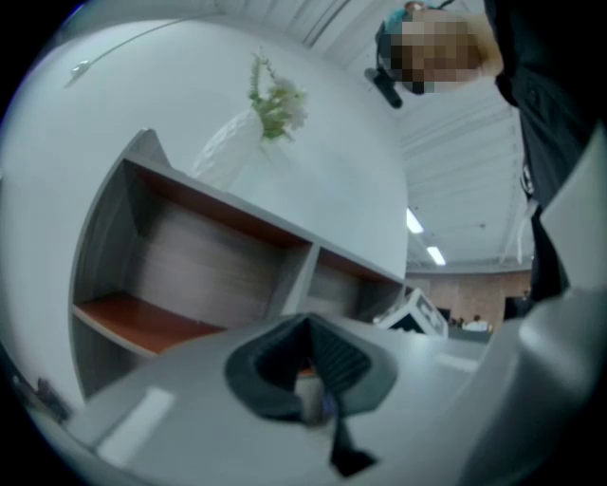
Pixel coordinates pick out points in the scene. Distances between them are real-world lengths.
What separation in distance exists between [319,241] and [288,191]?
0.196m

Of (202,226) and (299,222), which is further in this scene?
(299,222)

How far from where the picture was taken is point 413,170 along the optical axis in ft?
4.894

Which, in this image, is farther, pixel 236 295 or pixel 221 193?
pixel 236 295

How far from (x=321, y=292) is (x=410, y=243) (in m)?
4.005

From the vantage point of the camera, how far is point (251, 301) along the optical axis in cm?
26.8

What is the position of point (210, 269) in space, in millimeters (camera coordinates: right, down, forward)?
(-178, 49, 237)

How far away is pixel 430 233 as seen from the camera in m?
2.621

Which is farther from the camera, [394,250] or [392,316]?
[394,250]

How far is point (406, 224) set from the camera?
69.5cm

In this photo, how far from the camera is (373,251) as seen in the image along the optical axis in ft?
1.625

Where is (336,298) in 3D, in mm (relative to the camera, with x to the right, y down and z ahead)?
(88, 158, 385)

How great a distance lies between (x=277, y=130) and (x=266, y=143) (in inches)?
3.60

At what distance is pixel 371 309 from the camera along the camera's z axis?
389 mm

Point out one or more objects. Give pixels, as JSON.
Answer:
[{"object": "plant", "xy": [276, 100]}]

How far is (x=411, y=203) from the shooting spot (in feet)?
6.807

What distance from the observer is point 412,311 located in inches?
4.32

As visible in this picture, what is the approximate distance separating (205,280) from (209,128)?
350mm
